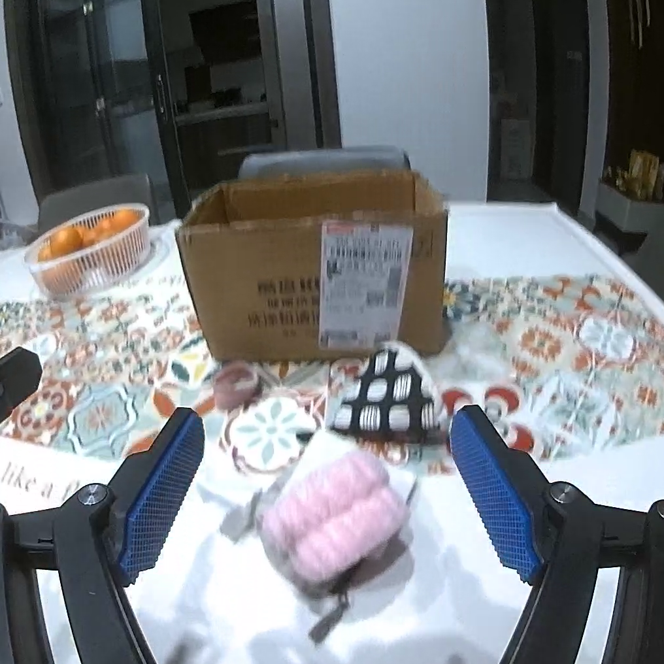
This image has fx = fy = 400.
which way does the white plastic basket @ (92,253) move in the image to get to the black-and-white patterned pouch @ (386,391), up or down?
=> down
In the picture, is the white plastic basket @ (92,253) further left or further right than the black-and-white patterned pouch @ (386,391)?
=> left
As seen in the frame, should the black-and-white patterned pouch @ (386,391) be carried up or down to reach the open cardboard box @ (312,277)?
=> up
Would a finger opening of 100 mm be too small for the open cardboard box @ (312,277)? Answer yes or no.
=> Yes.
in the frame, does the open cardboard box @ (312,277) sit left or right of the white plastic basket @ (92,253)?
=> right
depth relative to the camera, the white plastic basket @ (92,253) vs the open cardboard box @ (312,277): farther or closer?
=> farther
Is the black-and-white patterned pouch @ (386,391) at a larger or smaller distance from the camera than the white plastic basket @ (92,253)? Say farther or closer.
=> closer
